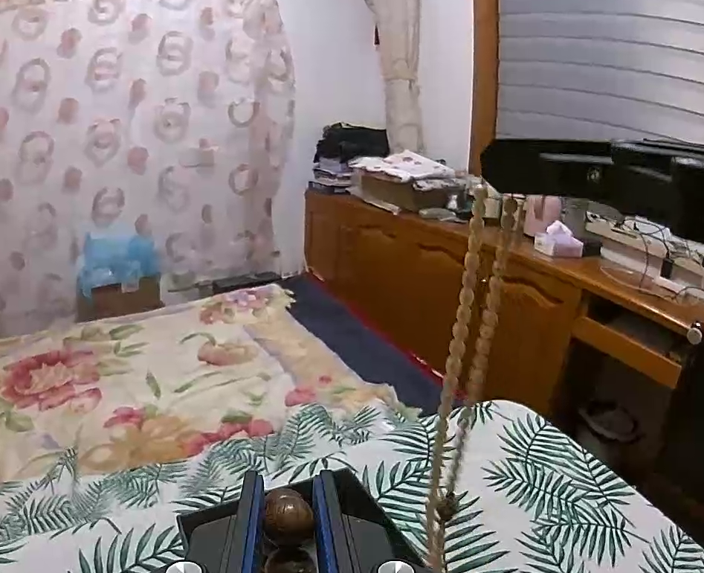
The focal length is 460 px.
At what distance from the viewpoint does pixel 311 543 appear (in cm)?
10.2

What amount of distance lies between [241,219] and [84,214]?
747mm

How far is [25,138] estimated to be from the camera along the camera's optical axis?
147.5cm

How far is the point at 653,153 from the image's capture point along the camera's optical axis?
0.098 meters

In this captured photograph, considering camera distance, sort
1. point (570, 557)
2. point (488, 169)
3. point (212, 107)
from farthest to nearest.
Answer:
point (212, 107) > point (570, 557) > point (488, 169)

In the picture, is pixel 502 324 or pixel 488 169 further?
pixel 502 324

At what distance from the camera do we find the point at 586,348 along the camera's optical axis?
1.367 meters

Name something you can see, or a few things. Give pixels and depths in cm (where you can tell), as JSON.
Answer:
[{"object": "floral blanket", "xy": [82, 385], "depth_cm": 92.8}, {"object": "palm-leaf cloth", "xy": [551, 498], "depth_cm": 36.5}, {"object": "patterned curtain", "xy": [44, 147], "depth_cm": 154.0}, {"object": "pale beaded necklace", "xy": [461, 322]}]

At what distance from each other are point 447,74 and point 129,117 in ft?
4.757

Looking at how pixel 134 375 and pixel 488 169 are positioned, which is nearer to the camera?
pixel 488 169

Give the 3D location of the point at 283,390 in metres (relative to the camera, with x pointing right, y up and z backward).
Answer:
(-0.150, -0.229, -0.986)

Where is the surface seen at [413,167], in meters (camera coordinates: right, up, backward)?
(0.263, 0.498, -1.860)

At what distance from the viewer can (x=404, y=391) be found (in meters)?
1.033

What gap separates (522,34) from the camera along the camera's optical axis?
169.6cm

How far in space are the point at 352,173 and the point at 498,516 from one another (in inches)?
75.38

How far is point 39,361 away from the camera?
3.253 ft

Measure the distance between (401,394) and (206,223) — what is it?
1.423m

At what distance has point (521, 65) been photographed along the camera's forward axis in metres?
1.754
